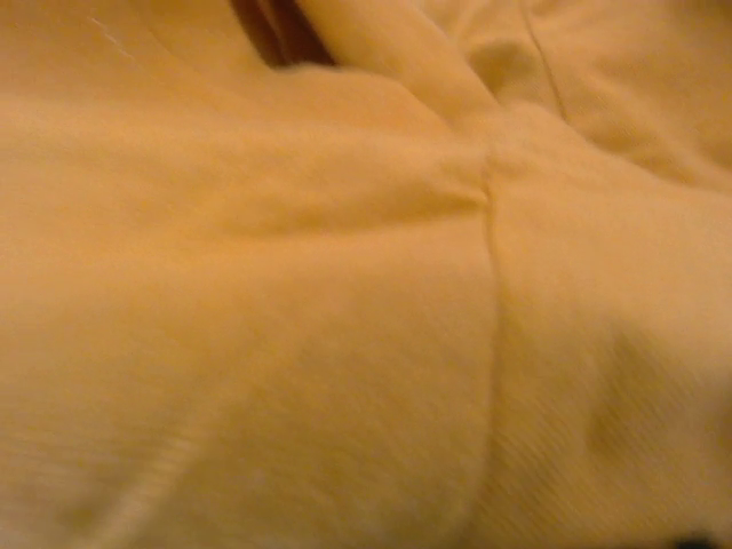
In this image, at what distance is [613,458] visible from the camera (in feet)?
0.309

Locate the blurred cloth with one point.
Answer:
[343, 286]
